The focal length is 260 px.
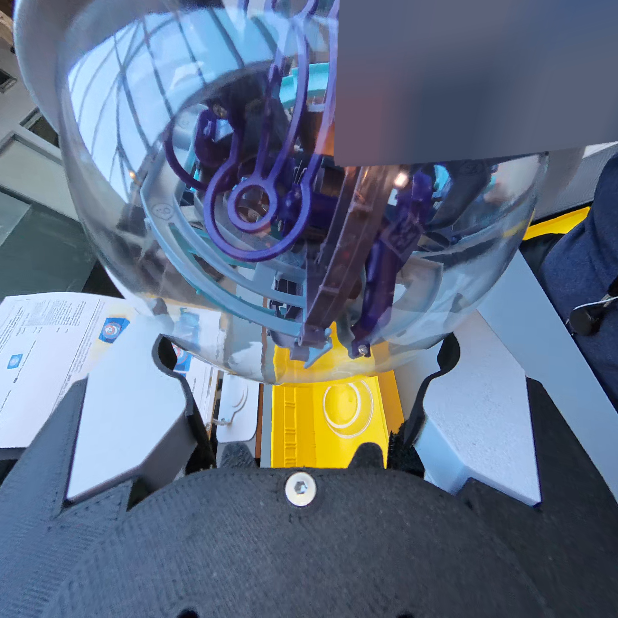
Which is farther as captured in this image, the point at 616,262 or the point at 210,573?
the point at 616,262

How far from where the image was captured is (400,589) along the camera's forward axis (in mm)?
39

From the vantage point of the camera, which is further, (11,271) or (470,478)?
(11,271)

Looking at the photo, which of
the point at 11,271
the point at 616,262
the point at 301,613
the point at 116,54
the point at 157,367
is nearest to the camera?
the point at 301,613

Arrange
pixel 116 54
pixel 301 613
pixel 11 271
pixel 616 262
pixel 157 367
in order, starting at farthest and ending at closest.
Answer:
pixel 11 271
pixel 616 262
pixel 157 367
pixel 116 54
pixel 301 613

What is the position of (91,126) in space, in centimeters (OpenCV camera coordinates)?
(-5.3, -4.4, 6.3)

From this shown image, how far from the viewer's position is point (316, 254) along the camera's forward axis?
0.064m

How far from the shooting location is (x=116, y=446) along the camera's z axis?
0.061m

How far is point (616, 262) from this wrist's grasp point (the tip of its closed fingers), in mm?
341

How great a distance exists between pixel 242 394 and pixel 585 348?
0.656m

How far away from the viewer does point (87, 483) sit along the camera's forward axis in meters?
0.055

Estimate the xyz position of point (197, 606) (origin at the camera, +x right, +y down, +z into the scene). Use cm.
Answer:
(-1.6, 4.3, 3.8)

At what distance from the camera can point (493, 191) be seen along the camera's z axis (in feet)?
0.213

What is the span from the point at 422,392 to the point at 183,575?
6.6cm

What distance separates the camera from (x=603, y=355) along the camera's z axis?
0.952 feet

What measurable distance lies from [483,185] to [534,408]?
0.060m

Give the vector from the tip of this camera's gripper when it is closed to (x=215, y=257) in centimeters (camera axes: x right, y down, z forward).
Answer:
(-2.3, 0.1, -8.6)

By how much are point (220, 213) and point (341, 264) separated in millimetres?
32

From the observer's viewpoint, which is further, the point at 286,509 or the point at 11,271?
the point at 11,271

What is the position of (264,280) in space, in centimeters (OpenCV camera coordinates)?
(-1.2, -0.7, 6.8)

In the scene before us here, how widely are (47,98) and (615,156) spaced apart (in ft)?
1.501

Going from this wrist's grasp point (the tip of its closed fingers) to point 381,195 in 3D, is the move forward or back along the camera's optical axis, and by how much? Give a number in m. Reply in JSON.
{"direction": "back", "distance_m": 0.095}

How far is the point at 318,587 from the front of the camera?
39 mm

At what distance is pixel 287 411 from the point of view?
0.486m

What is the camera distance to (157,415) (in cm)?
6.8

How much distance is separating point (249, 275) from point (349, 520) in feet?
0.185

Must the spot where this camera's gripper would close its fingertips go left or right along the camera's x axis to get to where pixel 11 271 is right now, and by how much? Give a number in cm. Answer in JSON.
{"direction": "left", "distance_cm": 363.9}
